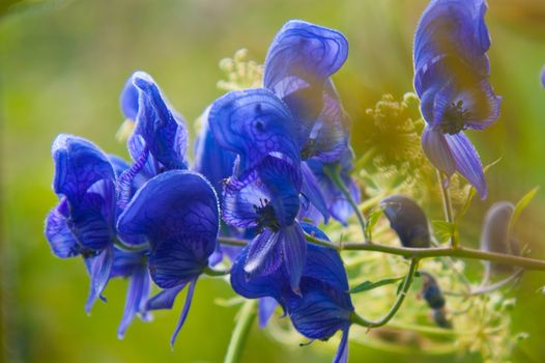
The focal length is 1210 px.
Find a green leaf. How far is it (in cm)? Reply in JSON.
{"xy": [374, 284], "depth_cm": 25.0}
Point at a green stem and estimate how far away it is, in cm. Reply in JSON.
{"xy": [448, 206], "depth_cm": 26.0}
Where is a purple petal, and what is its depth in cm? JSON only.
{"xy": [159, 123], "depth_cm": 26.9}
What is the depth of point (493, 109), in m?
0.27
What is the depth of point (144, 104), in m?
0.27
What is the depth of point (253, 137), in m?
0.25
